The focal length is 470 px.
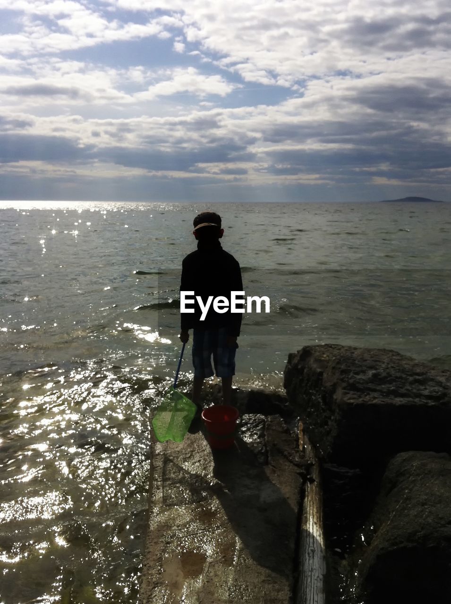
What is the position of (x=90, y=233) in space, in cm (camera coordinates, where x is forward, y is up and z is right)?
(4088, 588, -1160)

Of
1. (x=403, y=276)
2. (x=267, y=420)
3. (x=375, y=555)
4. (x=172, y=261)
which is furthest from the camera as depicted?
(x=172, y=261)

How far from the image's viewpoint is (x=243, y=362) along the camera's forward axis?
324 inches

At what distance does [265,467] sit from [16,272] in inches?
645

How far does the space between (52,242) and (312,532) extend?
103 feet

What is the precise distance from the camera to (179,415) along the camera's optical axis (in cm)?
488

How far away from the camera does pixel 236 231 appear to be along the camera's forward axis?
40.2 m

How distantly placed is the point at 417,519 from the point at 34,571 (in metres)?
2.61

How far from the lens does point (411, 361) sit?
525 centimetres

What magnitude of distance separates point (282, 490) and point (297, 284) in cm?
1170

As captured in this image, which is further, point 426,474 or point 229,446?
point 229,446

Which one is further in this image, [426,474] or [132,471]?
[132,471]

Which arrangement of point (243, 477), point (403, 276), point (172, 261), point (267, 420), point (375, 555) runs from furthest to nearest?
point (172, 261), point (403, 276), point (267, 420), point (243, 477), point (375, 555)

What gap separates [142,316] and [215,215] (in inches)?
273

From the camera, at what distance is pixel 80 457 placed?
4816 mm

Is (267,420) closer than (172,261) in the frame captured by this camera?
Yes

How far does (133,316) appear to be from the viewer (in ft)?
36.9

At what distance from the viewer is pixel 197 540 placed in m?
3.26

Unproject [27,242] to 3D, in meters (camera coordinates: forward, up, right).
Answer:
(31.20, 3.90, -13.05)

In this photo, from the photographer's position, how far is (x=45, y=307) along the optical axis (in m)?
12.1

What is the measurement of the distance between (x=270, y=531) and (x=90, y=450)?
7.79ft

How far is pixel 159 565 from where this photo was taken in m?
3.06

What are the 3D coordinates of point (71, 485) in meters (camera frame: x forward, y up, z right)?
(4.32, -1.67, -1.41)
